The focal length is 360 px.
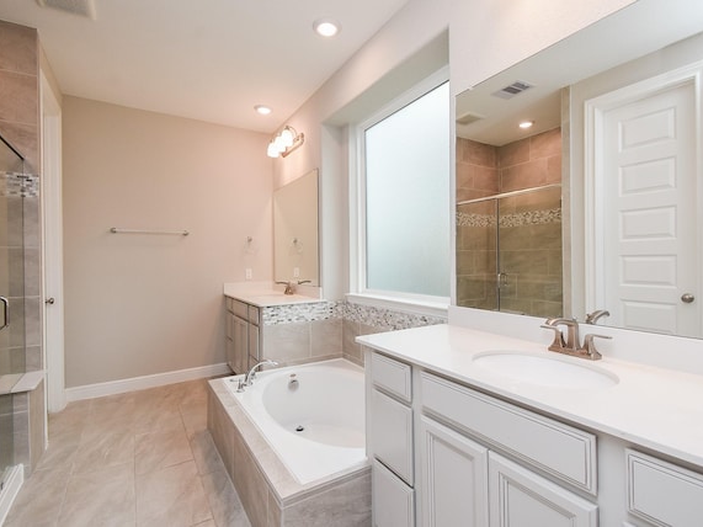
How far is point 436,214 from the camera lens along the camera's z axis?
223 cm

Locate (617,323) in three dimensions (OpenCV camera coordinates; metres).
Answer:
(0.86, 0.19, 1.14)

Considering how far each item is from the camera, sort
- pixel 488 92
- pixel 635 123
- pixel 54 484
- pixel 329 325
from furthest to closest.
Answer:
pixel 329 325 > pixel 54 484 > pixel 488 92 > pixel 635 123

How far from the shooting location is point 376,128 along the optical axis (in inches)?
111

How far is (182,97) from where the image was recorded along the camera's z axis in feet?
10.2

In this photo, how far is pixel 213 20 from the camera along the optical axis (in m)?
2.13

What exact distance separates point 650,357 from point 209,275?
3.46 metres

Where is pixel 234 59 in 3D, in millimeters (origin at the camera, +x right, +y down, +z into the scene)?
(-808, -1415, 2535)

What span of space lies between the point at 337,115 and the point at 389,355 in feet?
6.82

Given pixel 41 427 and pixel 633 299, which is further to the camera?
pixel 41 427

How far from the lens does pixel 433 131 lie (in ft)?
7.38

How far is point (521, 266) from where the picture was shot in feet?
4.90

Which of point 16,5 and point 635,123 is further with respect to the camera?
point 16,5

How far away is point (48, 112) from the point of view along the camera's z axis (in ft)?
9.23

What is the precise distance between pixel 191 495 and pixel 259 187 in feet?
9.34

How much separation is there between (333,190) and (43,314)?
6.80 ft

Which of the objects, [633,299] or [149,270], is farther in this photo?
[149,270]

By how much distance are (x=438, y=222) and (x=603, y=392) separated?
4.80 feet

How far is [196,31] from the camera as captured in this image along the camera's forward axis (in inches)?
87.8

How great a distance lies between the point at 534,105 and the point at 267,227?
3.00 meters

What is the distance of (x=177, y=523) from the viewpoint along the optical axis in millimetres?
1629

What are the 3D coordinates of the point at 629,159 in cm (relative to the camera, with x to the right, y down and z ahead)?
(87, -33, 111)

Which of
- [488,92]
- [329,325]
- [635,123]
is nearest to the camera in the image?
[635,123]
